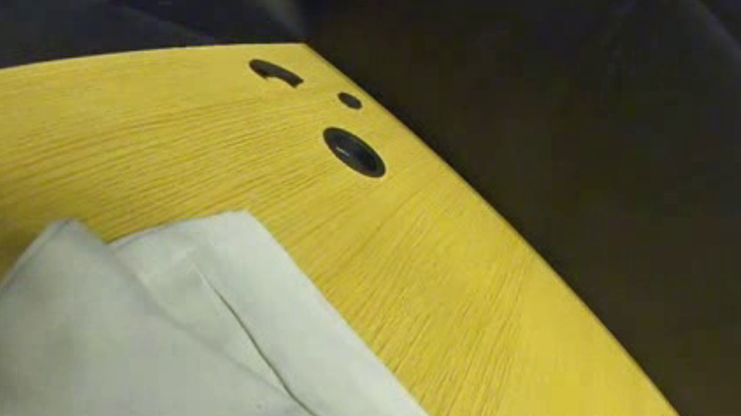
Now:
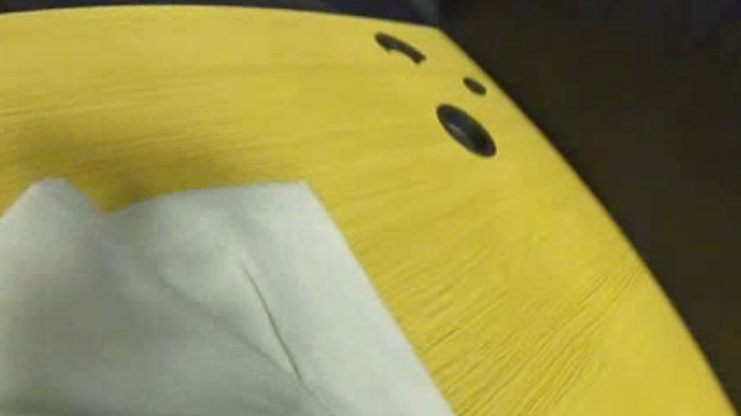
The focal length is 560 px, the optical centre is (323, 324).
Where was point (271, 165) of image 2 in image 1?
[194, 207]
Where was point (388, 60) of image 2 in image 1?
[269, 89]
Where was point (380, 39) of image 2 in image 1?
[255, 66]
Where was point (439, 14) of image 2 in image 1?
[305, 30]
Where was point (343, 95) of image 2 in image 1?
[238, 135]
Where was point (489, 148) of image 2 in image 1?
[378, 166]
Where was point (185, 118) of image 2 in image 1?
[110, 179]
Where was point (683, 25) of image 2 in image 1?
[552, 26]
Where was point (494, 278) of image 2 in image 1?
[414, 290]
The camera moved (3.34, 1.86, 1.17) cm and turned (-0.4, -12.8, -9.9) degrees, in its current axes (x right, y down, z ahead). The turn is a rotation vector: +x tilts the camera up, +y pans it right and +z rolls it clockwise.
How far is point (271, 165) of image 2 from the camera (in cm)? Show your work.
Match in image 1: (194, 207)
Lens distortion: too large to triangulate
Estimated depth ≈ 23.7 cm
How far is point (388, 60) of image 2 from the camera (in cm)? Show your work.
Match in image 1: (269, 89)
Lens distortion: too large to triangulate
Estimated depth ≈ 36.2 cm
